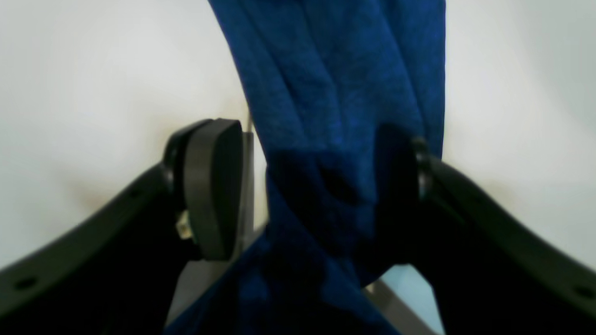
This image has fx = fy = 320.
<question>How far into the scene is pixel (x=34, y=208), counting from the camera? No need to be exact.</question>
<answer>Approximately 14 cm</answer>
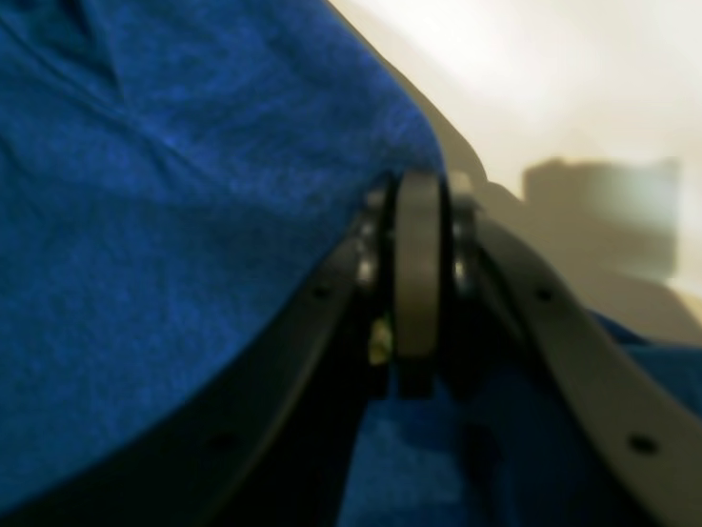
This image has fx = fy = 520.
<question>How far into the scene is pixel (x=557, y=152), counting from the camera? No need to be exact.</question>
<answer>Approximately 13 cm</answer>
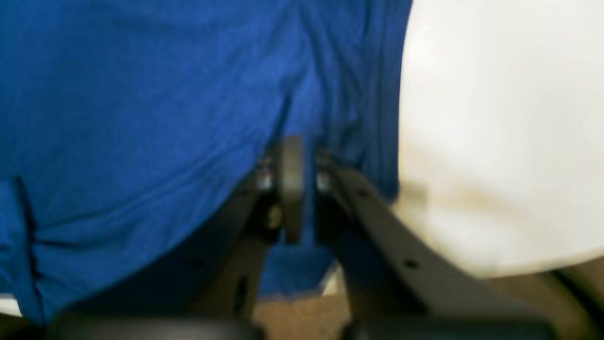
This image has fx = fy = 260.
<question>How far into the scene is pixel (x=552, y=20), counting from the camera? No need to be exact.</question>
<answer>Approximately 16 cm</answer>
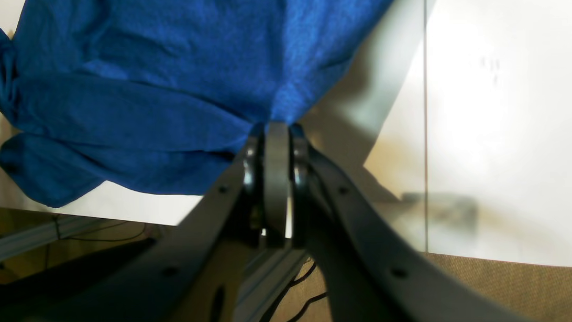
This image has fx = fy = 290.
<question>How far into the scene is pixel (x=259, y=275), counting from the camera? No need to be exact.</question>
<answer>Approximately 35 cm</answer>
